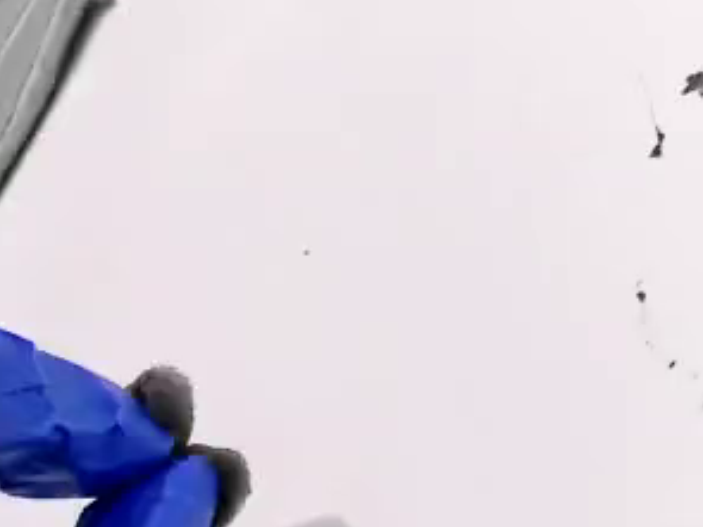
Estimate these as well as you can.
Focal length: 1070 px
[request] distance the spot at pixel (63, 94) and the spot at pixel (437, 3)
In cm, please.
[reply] 11.0 centimetres
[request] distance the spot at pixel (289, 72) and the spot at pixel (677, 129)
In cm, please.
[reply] 8.1 centimetres
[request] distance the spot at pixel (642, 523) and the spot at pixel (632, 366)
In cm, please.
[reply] 2.0 centimetres
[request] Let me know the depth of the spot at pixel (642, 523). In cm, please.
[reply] 12.7 centimetres
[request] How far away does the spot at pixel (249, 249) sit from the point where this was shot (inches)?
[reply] 7.5 inches
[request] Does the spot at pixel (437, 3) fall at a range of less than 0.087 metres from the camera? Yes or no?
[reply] no
